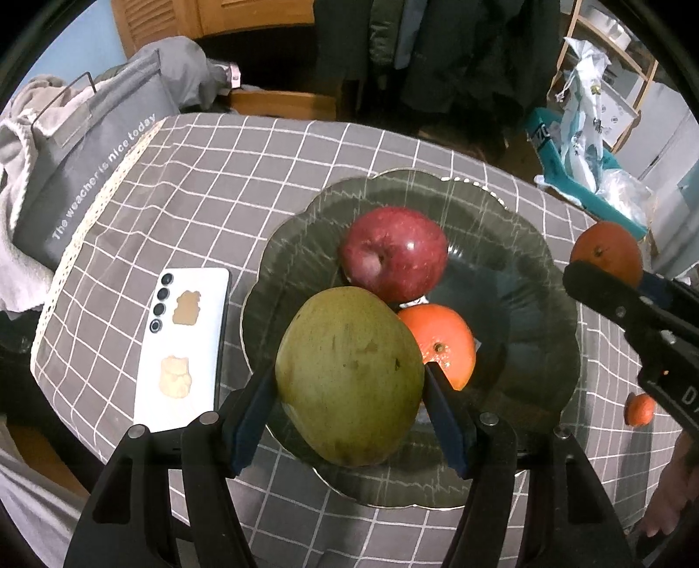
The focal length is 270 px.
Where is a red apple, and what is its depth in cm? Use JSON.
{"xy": [394, 249], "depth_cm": 15.9}
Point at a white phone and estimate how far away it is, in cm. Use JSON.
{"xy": [185, 326], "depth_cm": 18.2}
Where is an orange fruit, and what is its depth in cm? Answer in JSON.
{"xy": [445, 340], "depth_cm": 14.5}
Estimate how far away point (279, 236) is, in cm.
18.4
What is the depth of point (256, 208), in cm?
23.7
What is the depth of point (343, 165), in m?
0.247
